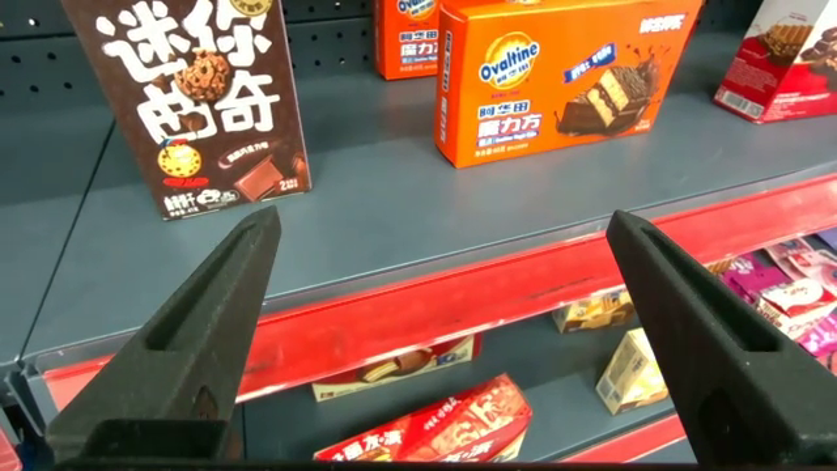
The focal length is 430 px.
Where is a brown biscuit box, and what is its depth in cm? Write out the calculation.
Position in the image: (190, 105)
Endpoints: (114, 110), (293, 80)
Size in pixels = √((293 − 114)² + (110 − 80)²) = 181 px
True size ≈ 9.2 cm
Depth = focal length × true size ÷ size in pixels = 430 × 9.2 ÷ 181 = 21.9 cm
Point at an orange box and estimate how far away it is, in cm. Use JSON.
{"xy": [576, 79], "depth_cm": 30.1}
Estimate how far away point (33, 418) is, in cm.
19.3
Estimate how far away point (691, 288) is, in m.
0.089
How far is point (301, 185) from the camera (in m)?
0.285
